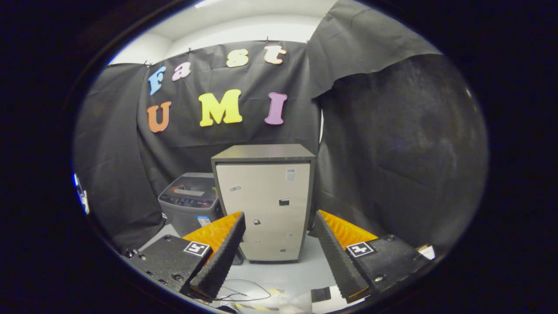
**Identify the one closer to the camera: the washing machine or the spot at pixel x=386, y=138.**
the spot at pixel x=386, y=138

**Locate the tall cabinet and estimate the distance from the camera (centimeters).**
x=266, y=205, 58.1 centimetres

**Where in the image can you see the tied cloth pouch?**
I don't see the tied cloth pouch anywhere in the frame.

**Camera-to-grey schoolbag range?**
I don't see a grey schoolbag.

